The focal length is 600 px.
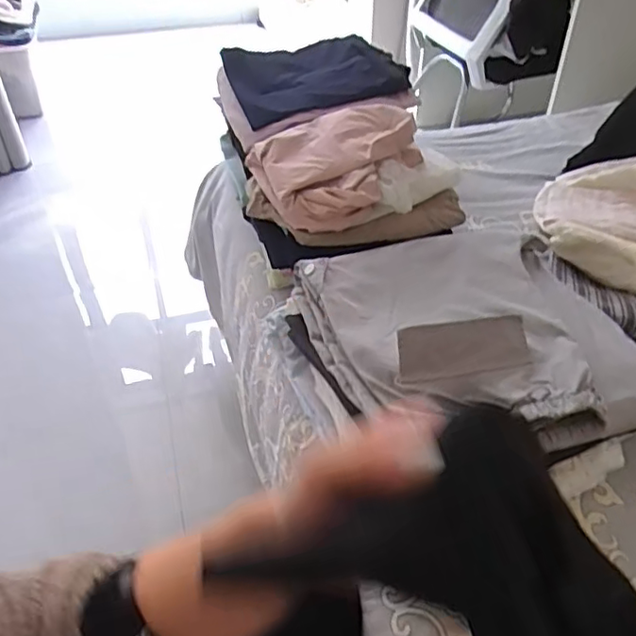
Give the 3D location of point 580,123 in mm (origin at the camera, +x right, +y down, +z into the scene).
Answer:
(593, -440, 1355)

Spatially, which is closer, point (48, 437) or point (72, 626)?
point (72, 626)

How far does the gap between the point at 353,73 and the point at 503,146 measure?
1.381 feet

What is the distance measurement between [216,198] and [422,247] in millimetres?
541

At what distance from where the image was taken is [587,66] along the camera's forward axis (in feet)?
5.68

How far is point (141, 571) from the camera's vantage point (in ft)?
1.14

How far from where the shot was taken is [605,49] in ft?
5.63

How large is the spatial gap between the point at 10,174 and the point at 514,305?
2.16m

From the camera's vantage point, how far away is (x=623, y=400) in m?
0.59

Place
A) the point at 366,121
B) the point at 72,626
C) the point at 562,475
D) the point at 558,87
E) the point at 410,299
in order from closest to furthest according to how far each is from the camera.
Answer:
the point at 72,626 < the point at 562,475 < the point at 410,299 < the point at 366,121 < the point at 558,87

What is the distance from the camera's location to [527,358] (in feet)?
1.98

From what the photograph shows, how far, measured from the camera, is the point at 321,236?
0.81m

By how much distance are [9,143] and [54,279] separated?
813 millimetres

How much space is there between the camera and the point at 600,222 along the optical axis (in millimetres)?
986

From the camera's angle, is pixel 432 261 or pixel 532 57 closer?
pixel 432 261

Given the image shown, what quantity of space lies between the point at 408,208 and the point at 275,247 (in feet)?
0.63

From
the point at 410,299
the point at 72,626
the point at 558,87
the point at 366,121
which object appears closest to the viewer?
the point at 72,626

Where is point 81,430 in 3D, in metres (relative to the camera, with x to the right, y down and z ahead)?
(-0.735, 0.351, 1.867)

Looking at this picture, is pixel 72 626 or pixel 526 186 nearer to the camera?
pixel 72 626

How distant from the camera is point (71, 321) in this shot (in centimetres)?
174.8

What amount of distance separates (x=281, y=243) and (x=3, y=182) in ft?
6.09

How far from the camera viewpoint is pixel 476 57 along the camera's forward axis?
179.6 centimetres

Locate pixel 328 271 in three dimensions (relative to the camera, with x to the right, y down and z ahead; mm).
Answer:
(13, -56, 718)
